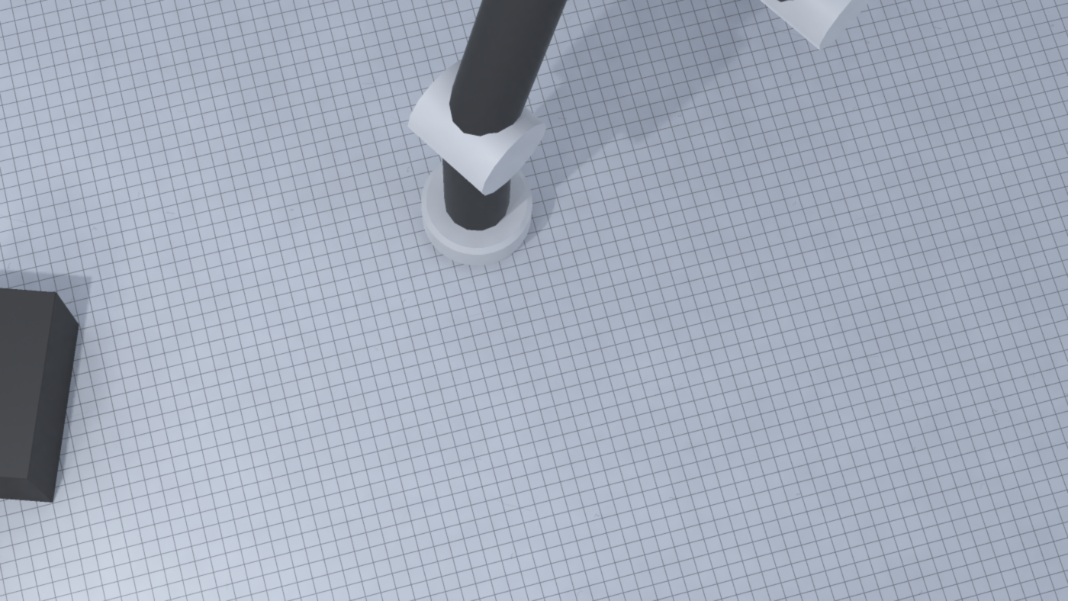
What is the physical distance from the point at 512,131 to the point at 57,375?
0.393 m

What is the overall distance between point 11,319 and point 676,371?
49.4cm

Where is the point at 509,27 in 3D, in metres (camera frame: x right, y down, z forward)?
(-0.015, -0.170, 1.214)

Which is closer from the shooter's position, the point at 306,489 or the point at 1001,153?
the point at 306,489

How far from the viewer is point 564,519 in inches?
57.37

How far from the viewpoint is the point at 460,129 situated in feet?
4.319

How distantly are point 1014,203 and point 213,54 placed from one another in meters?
0.647

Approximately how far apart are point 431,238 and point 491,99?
245 millimetres

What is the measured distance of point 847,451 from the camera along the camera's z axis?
1.478 meters

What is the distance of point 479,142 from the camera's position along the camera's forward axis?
1.314m

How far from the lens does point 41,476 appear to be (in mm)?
1406

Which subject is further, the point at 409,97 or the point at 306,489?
the point at 409,97

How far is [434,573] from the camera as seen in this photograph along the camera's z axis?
56.80 inches

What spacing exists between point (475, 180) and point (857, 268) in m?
0.354

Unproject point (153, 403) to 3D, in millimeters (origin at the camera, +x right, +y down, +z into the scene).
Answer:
(-287, 78, 1473)

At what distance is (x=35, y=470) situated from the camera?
138.7 cm

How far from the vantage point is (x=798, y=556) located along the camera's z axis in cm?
145.4

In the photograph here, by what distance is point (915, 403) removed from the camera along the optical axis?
149.1 centimetres

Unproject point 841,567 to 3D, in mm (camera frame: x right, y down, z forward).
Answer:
(229, 198, 1453)

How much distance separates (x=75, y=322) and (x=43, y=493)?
138 mm

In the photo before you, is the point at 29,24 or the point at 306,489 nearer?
the point at 306,489
